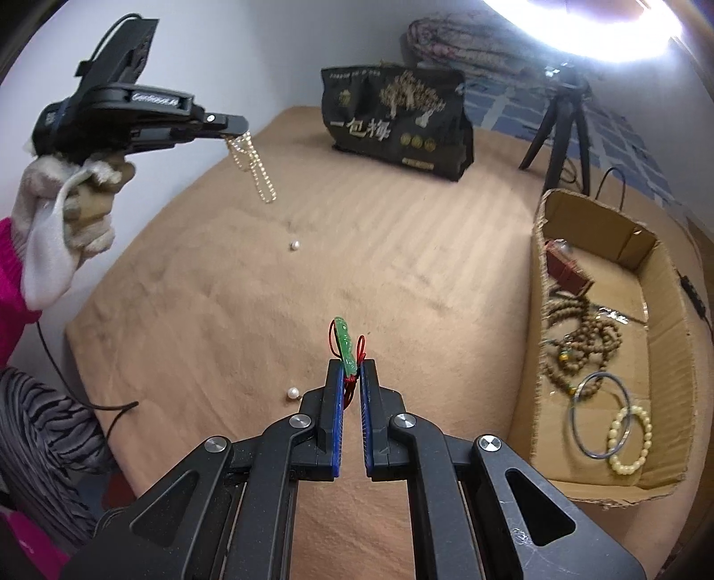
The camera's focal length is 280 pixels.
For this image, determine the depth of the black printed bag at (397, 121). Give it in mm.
~317 mm.
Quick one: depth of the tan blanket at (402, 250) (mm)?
~271 mm.
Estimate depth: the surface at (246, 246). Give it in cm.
~32.0 cm.
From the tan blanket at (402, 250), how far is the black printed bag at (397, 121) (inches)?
~7.8 in.
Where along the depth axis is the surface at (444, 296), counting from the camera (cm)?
~23.3 cm.
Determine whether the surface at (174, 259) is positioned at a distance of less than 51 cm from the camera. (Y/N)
Y.
